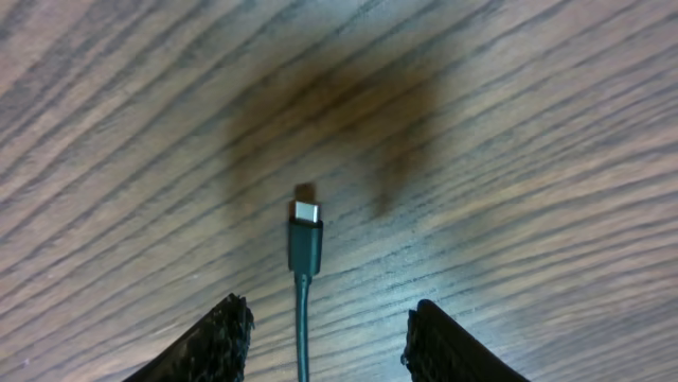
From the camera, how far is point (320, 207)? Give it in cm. 12.1 cm.
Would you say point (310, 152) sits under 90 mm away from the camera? Nope.
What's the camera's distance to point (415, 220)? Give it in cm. 12.2 cm.
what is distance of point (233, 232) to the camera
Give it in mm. 125 mm.
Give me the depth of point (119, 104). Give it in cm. 11.0 cm.
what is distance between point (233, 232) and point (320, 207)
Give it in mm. 34 mm.
